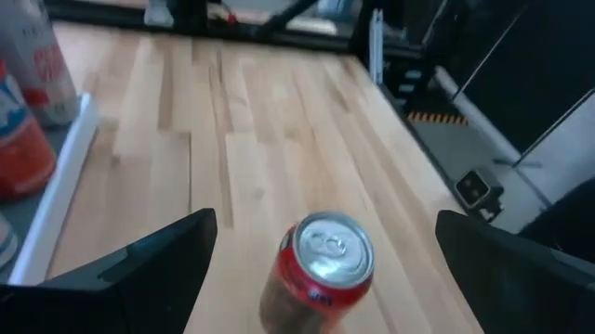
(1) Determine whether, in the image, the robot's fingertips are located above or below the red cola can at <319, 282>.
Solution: Above.
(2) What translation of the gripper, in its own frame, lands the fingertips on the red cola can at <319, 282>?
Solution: Right by 0.001 metres; down by 0.065 metres; forward by 0.045 metres.
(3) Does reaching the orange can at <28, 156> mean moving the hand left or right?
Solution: Left.
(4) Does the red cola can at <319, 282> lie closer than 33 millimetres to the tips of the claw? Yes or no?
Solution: No.
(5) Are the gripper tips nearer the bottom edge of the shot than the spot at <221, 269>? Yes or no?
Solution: No.
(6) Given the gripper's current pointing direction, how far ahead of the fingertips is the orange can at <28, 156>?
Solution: About 0.125 metres.
